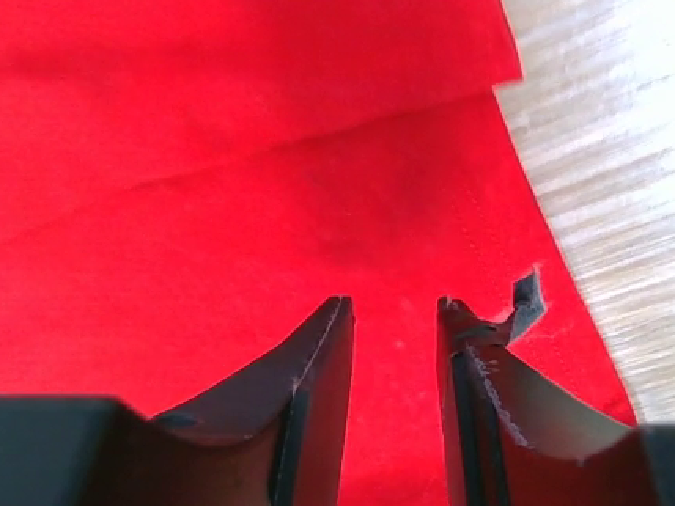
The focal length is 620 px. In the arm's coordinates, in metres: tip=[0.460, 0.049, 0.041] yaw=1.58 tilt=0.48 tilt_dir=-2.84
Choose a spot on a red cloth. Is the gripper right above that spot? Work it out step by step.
Red cloth: pixel (197, 106)
Where the gripper would land: (406, 268)
Error right in the picture ≈ -0.054 m
Error up in the picture ≈ 0.043 m
Picture right, in the arm's axes = (cos(yaw), sin(yaw)) = (cos(1.58), sin(1.58)) = (-0.009, 1.000)
Picture up, in the arm's axes = (-sin(yaw), cos(yaw)) = (-1.000, -0.009)
Move = error right × picture right + error up × picture up = -0.054 × (-0.009, 1.000) + 0.043 × (-1.000, -0.009) = (-0.043, -0.054) m
Goal = tip + move = (0.460, 0.049) + (-0.043, -0.054) = (0.417, -0.005) m
Distance to move = √((-0.043)² + (-0.054)²) = 0.069 m
Lined up (within 0.02 m)? 0.069 ≥ 0.02, so no
